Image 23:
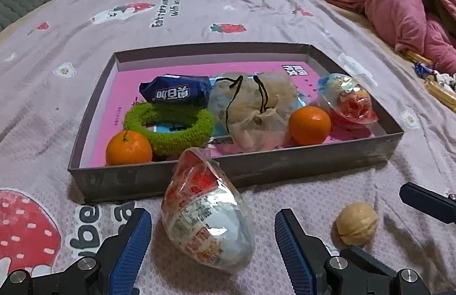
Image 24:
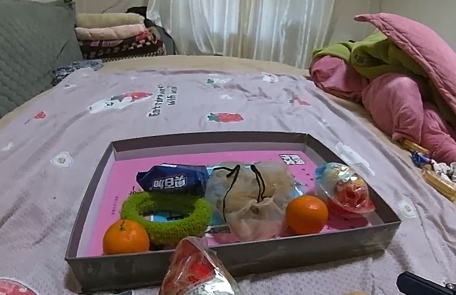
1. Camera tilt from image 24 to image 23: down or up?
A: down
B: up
A
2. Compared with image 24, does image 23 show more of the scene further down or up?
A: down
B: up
A
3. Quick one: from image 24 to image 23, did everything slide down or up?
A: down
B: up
B
